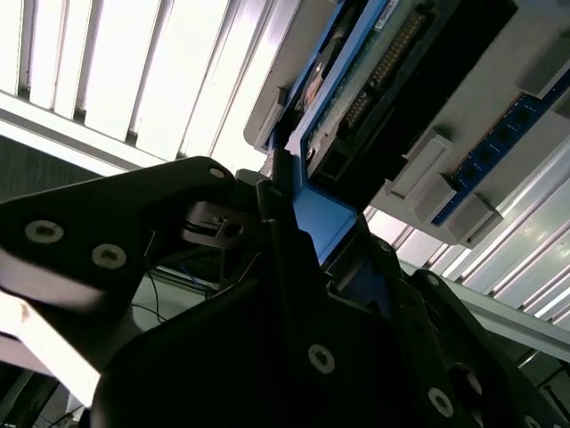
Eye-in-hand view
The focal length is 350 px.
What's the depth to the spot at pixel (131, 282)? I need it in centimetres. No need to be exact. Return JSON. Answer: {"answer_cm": 7}
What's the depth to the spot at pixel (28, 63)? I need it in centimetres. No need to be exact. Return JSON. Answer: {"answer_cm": 24}
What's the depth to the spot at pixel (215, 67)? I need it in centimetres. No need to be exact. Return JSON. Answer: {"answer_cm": 24}
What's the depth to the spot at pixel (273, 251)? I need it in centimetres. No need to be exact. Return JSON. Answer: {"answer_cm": 8}
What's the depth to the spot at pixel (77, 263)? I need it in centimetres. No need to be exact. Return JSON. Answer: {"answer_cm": 6}
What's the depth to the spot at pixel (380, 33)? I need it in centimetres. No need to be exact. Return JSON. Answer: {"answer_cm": 11}
